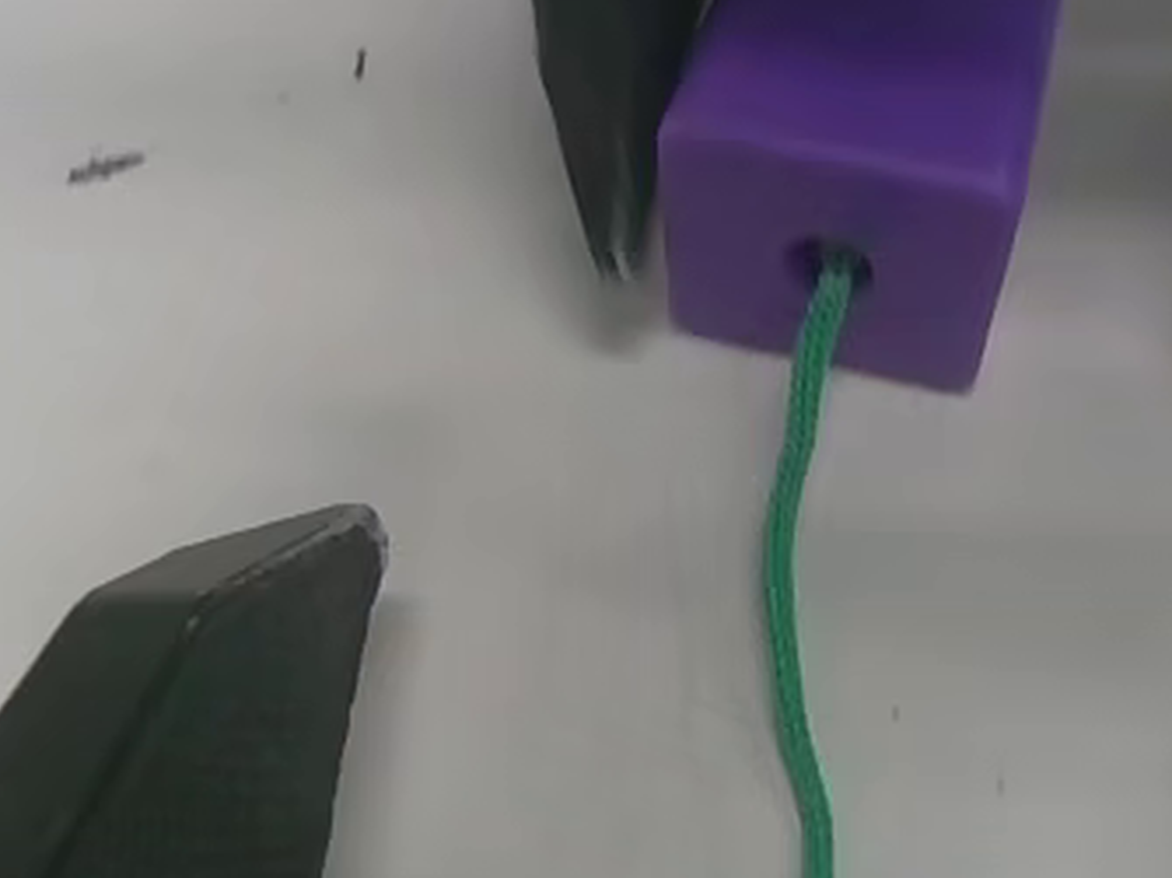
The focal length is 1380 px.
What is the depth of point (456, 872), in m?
0.101
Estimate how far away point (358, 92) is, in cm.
14.2
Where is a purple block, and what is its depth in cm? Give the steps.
Location: (862, 96)
Edge pixels: (673, 105), (1027, 175)
Size in the image = sqrt((1027 - 673)**2 + (175 - 105)**2) = 361 px
Actual size ~ 2.8 cm
Distance from the camera = focal length * actual size / size in the image = 1380 * 2.8 / 361 = 10.7 cm
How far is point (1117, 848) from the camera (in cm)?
10.3
